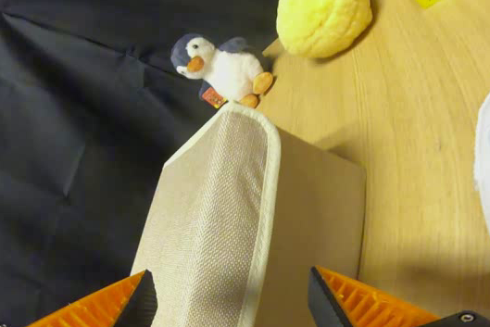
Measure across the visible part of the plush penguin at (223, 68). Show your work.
True size: about 21.6 cm
Edge pixels: (171, 60), (273, 77)
Size in the image = sqrt((273 - 171)^2 + (77 - 60)^2) = 103 px
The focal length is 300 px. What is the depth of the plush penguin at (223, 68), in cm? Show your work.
Distance from the camera = focal length * true size / size in the image = 300 * 21.6 / 103 = 62.9 cm
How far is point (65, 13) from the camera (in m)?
0.852
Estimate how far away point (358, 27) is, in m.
0.377
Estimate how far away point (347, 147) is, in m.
0.361
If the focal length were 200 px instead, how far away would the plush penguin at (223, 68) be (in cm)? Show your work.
Distance from the camera = focal length * true size / size in the image = 200 * 21.6 / 103 = 41.9 cm
